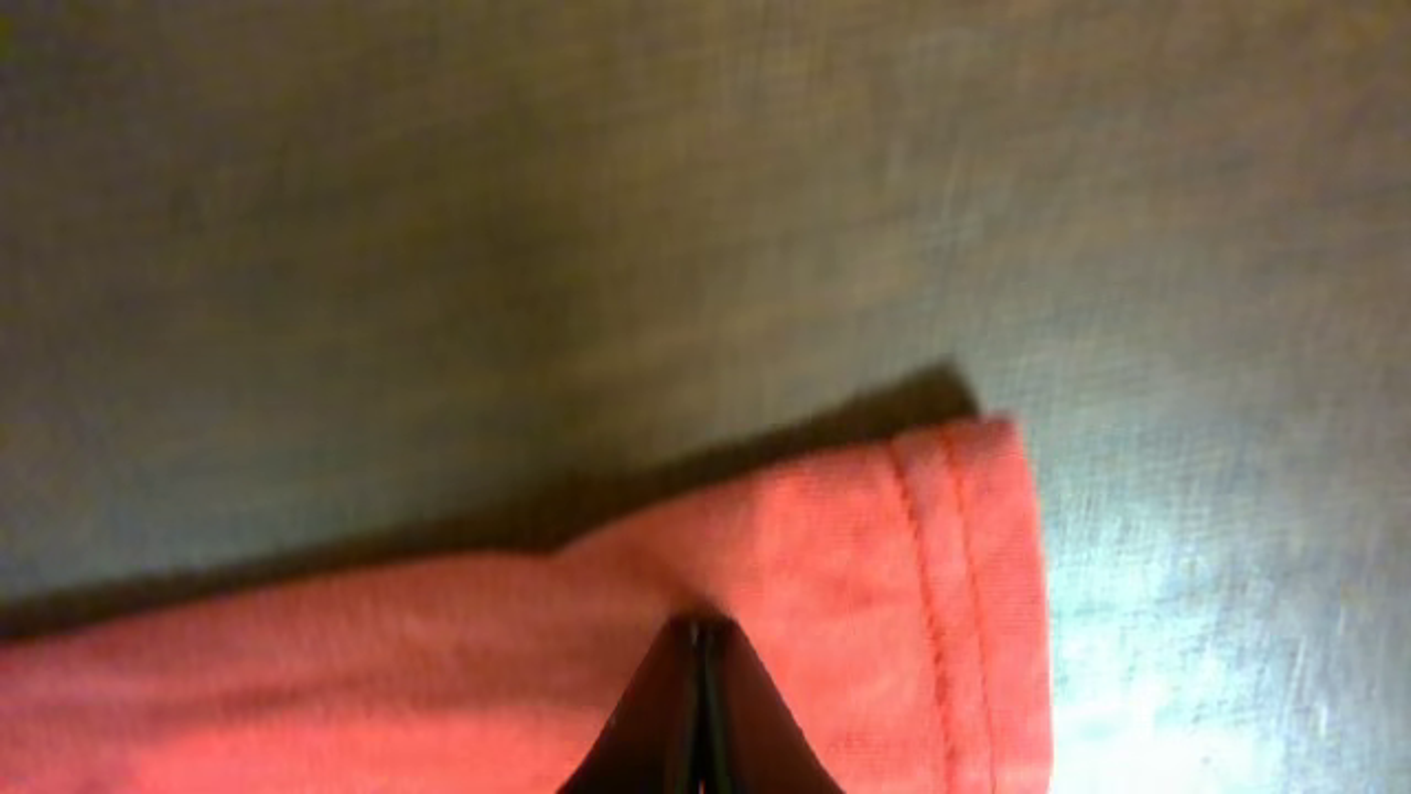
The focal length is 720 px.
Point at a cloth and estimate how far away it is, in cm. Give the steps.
Position in the image: (424, 676)
Edge pixels: (192, 606), (1043, 606)
Apparent size = 1043 - 192 = 851 px
Physical size ≈ 11.6 cm
Distance from the camera = focal length * physical size / apparent size = 720 * 11.6 / 851 = 9.8 cm
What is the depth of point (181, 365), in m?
0.092
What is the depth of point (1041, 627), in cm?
9.5
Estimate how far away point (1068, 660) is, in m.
0.100
